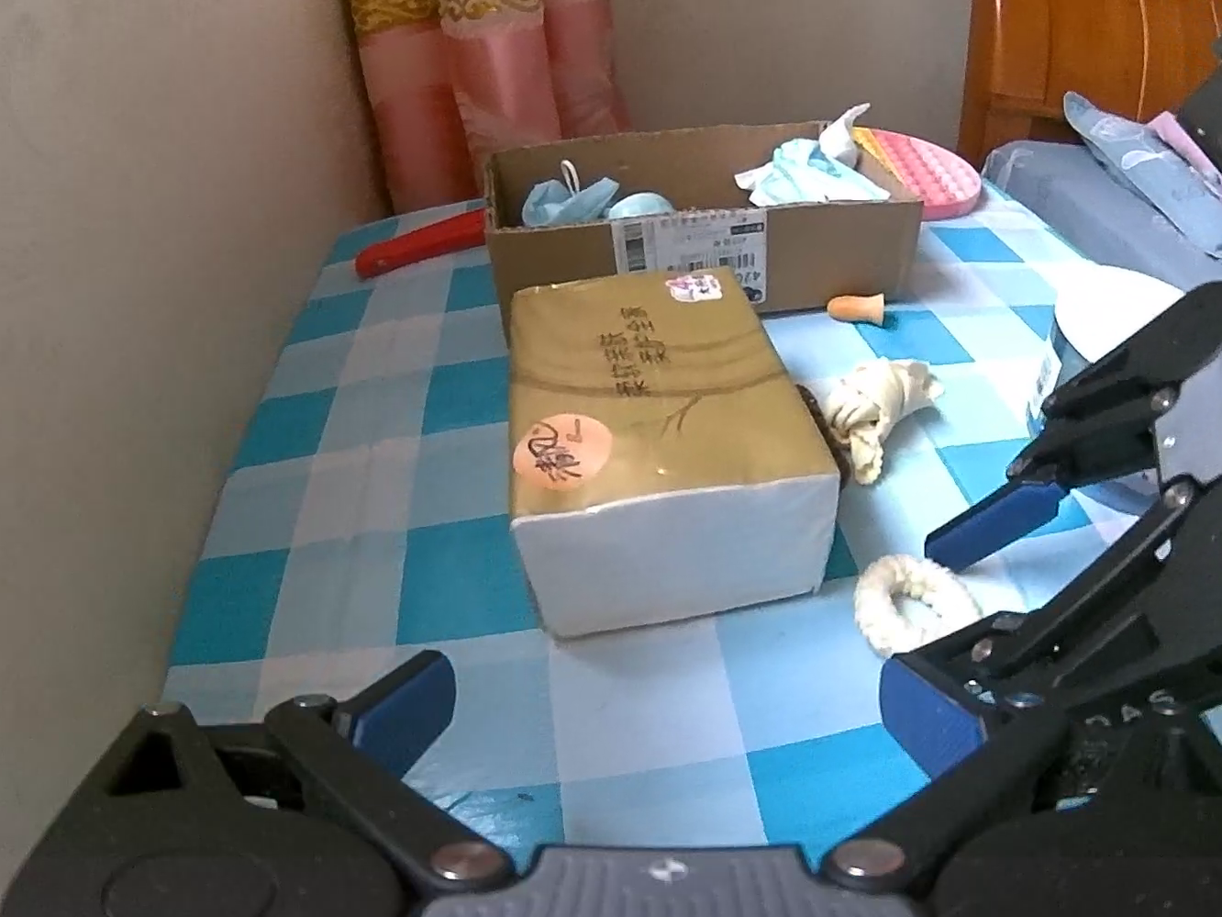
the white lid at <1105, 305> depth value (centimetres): 24
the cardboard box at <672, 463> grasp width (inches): 4
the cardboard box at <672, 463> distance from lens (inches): 8
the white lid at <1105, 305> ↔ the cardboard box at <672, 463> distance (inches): 8
